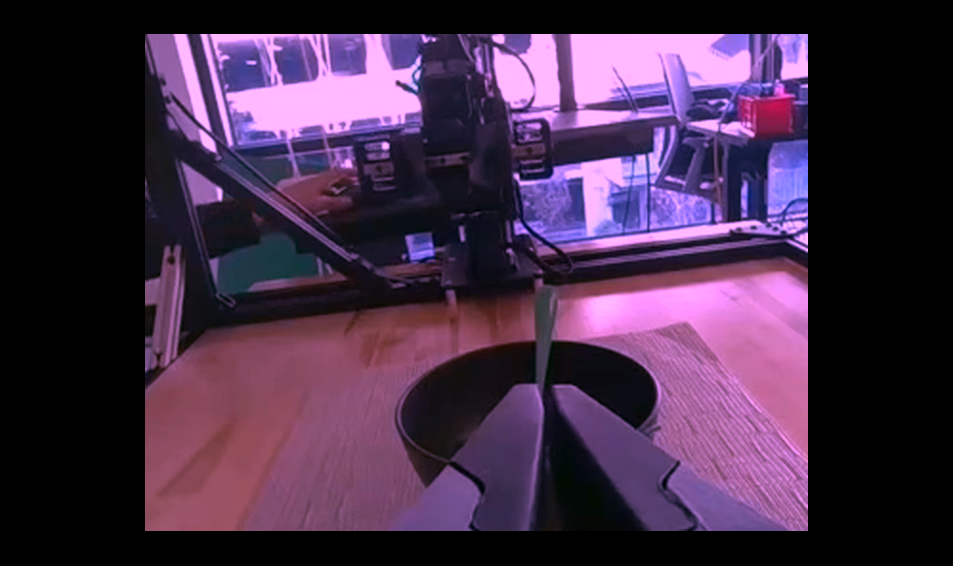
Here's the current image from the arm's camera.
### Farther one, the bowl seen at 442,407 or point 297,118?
point 297,118

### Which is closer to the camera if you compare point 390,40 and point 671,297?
point 671,297

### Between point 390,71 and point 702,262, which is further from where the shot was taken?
point 390,71

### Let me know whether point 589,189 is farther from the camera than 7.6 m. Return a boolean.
False

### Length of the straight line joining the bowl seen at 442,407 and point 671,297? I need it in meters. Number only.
0.37

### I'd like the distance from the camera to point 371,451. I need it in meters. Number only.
0.45

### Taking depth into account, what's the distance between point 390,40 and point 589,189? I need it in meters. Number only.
1.34

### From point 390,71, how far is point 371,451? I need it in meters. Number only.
3.26

